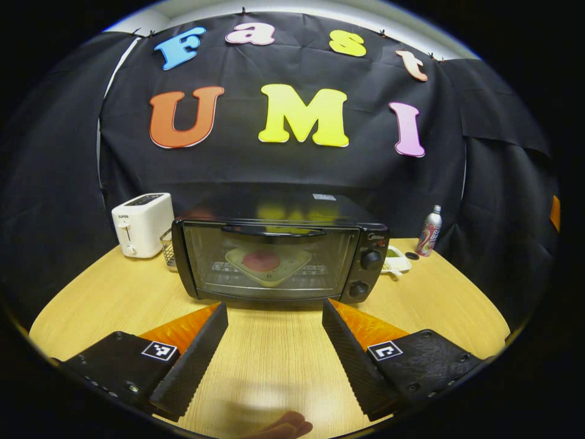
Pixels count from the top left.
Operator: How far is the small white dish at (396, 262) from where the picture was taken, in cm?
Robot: Close to 45.4 centimetres.
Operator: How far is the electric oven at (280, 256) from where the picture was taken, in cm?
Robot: Close to 27.0 centimetres.
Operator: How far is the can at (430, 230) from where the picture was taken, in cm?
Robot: Close to 48.5 centimetres.
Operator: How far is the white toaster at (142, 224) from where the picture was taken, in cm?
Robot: Close to 36.9 centimetres.
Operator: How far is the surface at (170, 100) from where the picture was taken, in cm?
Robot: Close to 49.9 centimetres.
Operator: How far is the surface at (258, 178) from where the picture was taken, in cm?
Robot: Close to 64.7 centimetres.
